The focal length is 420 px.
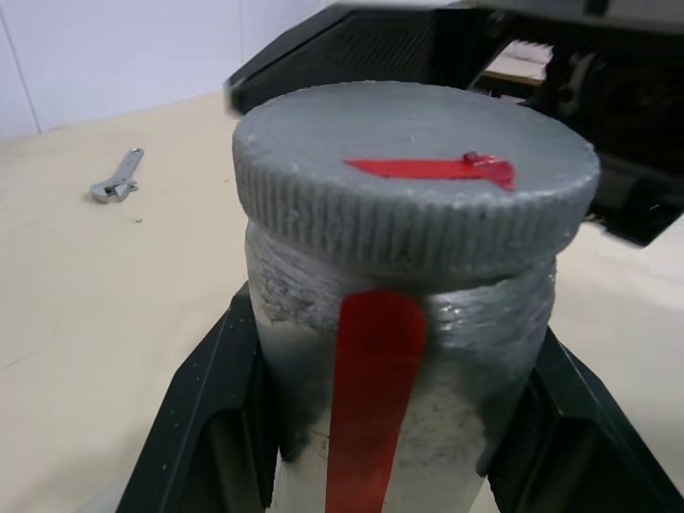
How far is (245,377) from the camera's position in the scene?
61 millimetres

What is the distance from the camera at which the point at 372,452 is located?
0.198ft

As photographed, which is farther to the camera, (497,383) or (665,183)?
(665,183)

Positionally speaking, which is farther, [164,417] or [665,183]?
[665,183]

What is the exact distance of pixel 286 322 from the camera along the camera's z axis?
0.057 meters

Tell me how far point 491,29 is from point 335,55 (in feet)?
0.136

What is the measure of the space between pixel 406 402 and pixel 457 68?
0.266 feet

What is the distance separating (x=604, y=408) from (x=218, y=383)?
56 millimetres

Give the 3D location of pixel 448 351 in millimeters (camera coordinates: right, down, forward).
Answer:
(14, 12, 54)

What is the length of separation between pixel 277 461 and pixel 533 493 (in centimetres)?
4.1

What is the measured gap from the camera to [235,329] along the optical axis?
0.224 ft

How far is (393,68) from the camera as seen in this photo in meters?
0.090

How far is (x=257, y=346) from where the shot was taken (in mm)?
65

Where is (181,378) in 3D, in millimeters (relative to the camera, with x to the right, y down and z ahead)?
(-24, 18, 62)

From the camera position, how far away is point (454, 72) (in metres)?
0.101

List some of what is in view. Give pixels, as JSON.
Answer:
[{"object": "silvery-grey jar", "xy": [395, 362]}]

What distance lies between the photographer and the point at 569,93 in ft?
0.347

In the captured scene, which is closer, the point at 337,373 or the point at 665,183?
the point at 337,373
